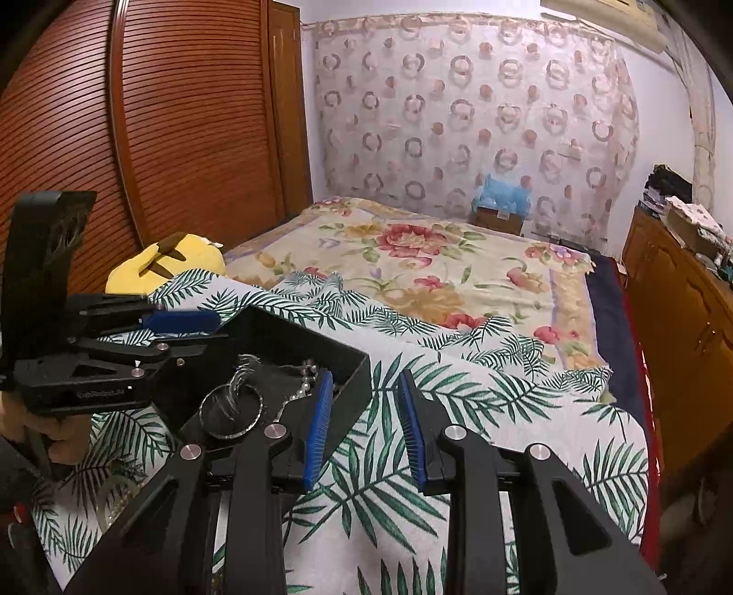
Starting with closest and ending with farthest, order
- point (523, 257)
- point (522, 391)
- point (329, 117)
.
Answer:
point (522, 391) < point (523, 257) < point (329, 117)

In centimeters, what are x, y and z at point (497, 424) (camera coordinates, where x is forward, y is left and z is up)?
(19.3, -10.6, -9.2)

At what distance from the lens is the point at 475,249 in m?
1.03

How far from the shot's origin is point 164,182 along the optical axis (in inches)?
28.01

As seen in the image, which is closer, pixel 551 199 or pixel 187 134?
pixel 187 134

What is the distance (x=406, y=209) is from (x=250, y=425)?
205.7cm

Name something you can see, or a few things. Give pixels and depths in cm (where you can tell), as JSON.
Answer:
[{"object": "yellow plush toy", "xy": [170, 261], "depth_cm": 61.2}, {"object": "pale bangle", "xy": [115, 494]}, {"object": "floral bedspread", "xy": [434, 261], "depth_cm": 97.0}]

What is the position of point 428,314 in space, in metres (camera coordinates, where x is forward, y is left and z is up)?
(0.728, -0.165, -0.015)

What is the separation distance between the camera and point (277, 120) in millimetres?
1050

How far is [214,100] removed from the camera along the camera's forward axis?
0.74m

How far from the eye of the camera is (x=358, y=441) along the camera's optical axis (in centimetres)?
19.6

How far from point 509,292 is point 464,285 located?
0.15 m

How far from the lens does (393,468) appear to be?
177mm

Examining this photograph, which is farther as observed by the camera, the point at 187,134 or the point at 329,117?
the point at 329,117

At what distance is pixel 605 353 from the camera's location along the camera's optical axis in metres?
0.56

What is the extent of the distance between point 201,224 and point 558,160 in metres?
2.00

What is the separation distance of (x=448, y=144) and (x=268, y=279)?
152.7 cm

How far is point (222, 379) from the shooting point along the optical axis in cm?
22.8
